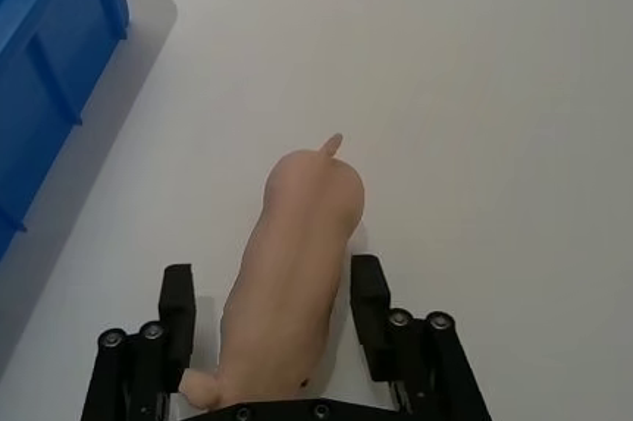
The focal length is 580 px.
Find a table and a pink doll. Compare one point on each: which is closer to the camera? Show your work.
Table: at (494, 2), depth ≈ 26.6 cm
Pink doll: at (288, 257), depth ≈ 16.0 cm
Compare the depths: 16.0 < 26.6
Closer: pink doll
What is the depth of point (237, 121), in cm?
23.1
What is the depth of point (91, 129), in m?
0.229
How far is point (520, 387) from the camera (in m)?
0.177
